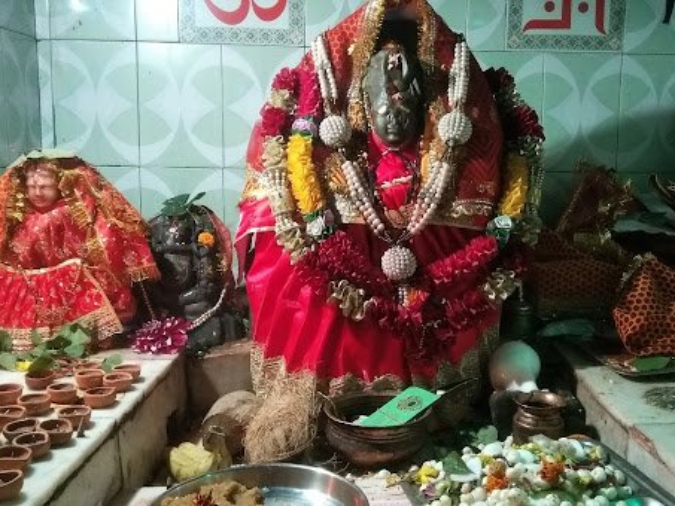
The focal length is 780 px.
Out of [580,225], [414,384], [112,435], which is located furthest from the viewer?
[580,225]

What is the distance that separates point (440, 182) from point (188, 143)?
1.54 metres

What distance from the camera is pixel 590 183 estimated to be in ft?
10.9

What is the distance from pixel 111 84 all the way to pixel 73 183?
2.61 feet

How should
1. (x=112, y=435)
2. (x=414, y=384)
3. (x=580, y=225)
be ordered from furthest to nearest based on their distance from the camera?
(x=580, y=225)
(x=414, y=384)
(x=112, y=435)

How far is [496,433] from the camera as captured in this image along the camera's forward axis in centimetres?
260

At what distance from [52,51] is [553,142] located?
242 centimetres

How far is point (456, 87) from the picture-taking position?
2778mm

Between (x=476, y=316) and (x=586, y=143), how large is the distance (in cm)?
147

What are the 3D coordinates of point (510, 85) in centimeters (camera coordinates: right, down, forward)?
(67, -65, 298)

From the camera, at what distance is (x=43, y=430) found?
2130 mm

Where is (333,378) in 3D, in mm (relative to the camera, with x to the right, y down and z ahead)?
(-14, 441, 2722)

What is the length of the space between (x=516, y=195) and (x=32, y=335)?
72.2 inches

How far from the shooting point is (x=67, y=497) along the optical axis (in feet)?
6.60

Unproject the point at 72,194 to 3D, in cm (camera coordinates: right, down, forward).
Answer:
(-104, -23, 315)

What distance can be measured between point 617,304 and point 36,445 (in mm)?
1993

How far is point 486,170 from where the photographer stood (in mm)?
2787

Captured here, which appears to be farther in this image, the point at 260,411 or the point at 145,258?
the point at 145,258

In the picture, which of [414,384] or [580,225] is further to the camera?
[580,225]

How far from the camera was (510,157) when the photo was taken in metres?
2.85

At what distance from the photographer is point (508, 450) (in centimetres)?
237

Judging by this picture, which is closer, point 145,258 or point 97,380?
point 97,380

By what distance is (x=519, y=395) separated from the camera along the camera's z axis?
266 centimetres
